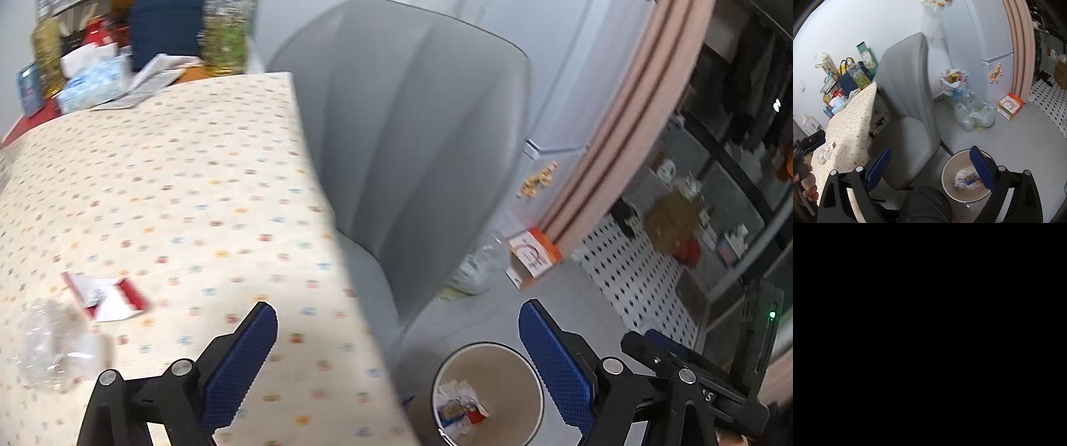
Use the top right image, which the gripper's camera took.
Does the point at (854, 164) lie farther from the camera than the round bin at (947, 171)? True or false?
False
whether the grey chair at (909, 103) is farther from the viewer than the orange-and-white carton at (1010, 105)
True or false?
False
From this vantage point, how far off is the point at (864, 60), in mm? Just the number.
721
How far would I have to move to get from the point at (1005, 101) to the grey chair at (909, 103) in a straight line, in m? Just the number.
0.940
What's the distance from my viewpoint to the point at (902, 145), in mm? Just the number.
555
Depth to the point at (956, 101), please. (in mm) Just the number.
983
